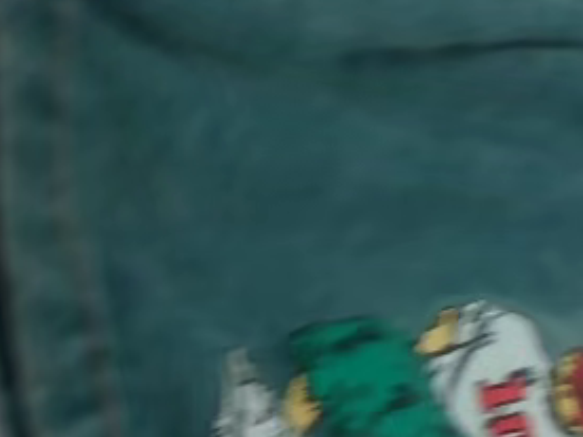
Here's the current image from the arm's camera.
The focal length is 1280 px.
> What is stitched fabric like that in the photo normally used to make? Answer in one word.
Clothing
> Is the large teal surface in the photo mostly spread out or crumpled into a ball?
It is mostly spread out.
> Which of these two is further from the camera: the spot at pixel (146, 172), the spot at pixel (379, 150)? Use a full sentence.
Out of the spot at pixel (146, 172) and the spot at pixel (379, 150), the one further from the camera is the spot at pixel (379, 150).
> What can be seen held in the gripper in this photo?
Nothing can be seen held in a gripper, and no gripper fingers are visible.
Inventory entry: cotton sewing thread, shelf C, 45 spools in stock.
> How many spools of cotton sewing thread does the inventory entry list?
The entry lists 45 spools.
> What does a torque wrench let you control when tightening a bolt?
It lets you control how much turning force is applied to the bolt.
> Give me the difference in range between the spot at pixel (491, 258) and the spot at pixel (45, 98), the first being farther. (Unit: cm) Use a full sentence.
Along the depth axis, the spot at pixel (491, 258) lies beyond the spot at pixel (45, 98) by 11.5 cm.
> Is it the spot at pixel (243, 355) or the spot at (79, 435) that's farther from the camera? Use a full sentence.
Comparing how far the spot at pixel (243, 355) and the spot at (79, 435) are from the camera, the farther is the spot at pixel (243, 355).
